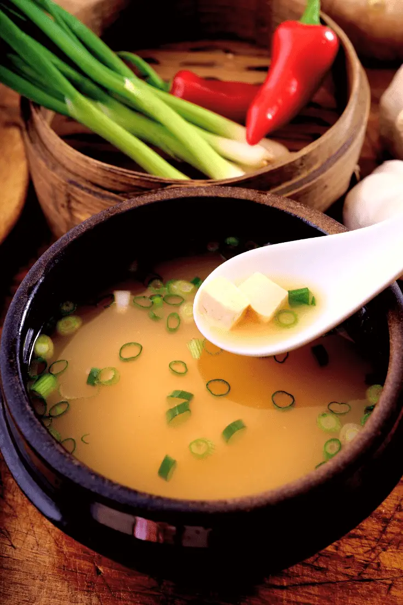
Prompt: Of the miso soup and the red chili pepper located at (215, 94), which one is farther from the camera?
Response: red chili pepper

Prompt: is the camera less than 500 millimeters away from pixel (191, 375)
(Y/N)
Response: Y.

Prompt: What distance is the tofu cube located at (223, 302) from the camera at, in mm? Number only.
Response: 307

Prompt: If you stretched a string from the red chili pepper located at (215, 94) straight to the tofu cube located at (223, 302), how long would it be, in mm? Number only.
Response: 173

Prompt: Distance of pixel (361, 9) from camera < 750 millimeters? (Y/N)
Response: Y.

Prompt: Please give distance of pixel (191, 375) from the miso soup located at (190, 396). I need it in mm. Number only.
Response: 10

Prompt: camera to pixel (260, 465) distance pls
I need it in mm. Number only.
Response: 294

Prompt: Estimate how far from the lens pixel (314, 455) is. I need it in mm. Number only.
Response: 297

